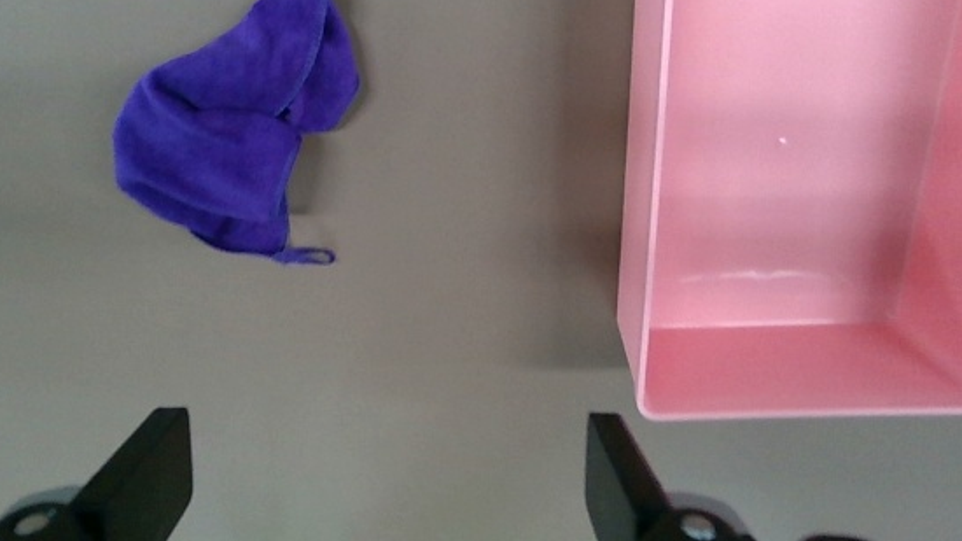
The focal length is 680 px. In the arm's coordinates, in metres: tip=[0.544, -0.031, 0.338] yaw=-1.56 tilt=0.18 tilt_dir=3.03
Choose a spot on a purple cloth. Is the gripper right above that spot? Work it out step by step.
Purple cloth: at (212, 125)
Going straight down, the gripper lands at: (430, 125)
Offset right in the picture: about -0.138 m
Offset up in the picture: about 0.013 m
Picture right, in the arm's axes = (cos(yaw), sin(yaw)) = (cos(-1.56), sin(-1.56)) = (0.011, -1.000)
Picture up, in the arm's axes = (-sin(yaw), cos(yaw)) = (1.000, 0.011)
Move = offset right * picture right + offset up * picture up = -0.138 * (0.011, -1.000) + 0.013 * (1.000, 0.011) = (0.011, 0.138) m
Target = tip + move = (0.544, -0.031) + (0.011, 0.138) = (0.555, 0.107) m
Length of the move = sqrt(0.011^2 + 0.138^2) = 0.138 m
Lined up (within 0.02 m)? 0.138 >= 0.02, so no
